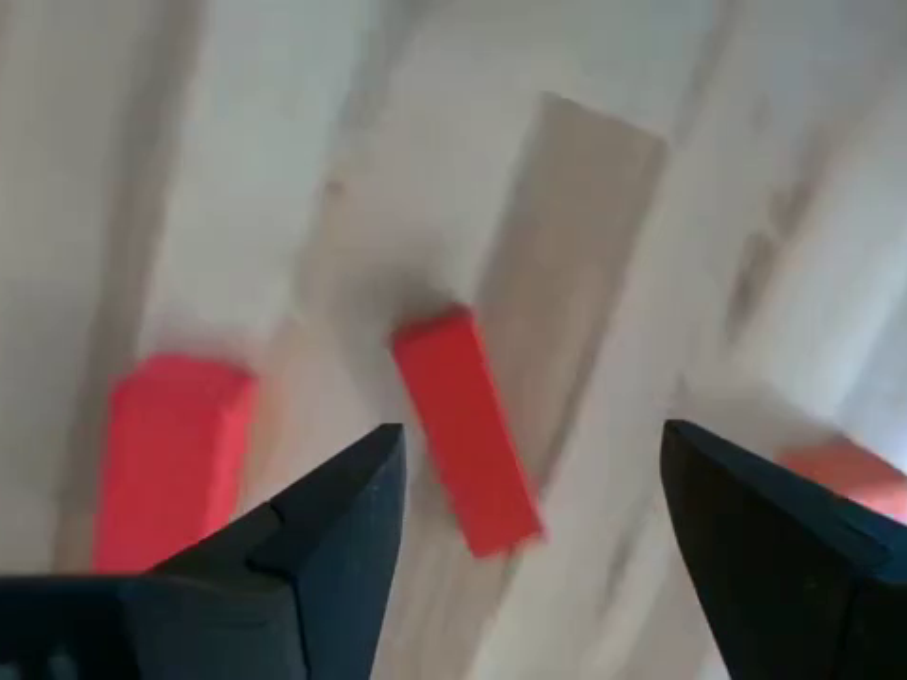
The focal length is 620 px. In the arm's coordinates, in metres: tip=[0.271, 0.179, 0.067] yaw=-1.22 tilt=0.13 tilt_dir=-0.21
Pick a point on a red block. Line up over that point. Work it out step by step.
Red block: at (439, 346)
Going straight down, the gripper lands at: (495, 339)
Gap right in the image ≈ -0.017 m
Gap up in the image ≈ 0.000 m
Image right, in the arm's axes = (cos(yaw), sin(yaw)) = (cos(-1.22), sin(-1.22)) = (0.344, -0.939)
Image up, in the arm's axes = (-sin(yaw), cos(yaw)) = (0.939, 0.344)
Move = gap right × image right + gap up × image up = -0.017 × (0.344, -0.939) + 0.000 × (0.939, 0.344) = (-0.006, 0.016) m
Goal = tip + move = (0.271, 0.179) + (-0.006, 0.016) = (0.265, 0.195) m
Length of the move = √((-0.006)² + 0.016²) = 0.017 m
Lined up before moving (within 0.02 m)? 0.017 < 0.02, so yes
